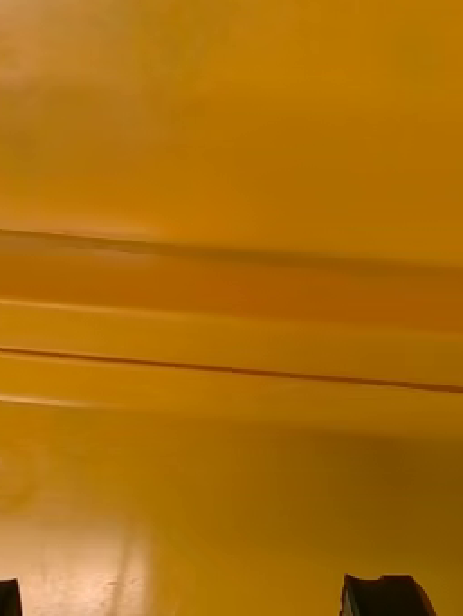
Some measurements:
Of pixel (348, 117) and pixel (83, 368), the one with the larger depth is pixel (348, 117).
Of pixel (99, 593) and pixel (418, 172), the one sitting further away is pixel (99, 593).
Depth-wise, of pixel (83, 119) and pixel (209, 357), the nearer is pixel (209, 357).
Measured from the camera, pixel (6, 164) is 24.1 cm away.
